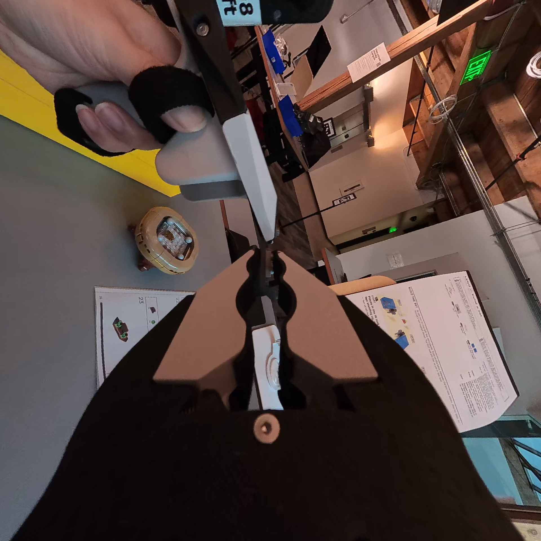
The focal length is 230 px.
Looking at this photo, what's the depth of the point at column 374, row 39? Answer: 479 cm
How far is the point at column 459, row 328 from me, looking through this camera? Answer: 46 cm
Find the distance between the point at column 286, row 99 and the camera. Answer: 193 cm
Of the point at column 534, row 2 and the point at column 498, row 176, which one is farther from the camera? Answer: The point at column 498, row 176
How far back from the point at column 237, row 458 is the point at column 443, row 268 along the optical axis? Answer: 378 cm
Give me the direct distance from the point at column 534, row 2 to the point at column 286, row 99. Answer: 276 cm
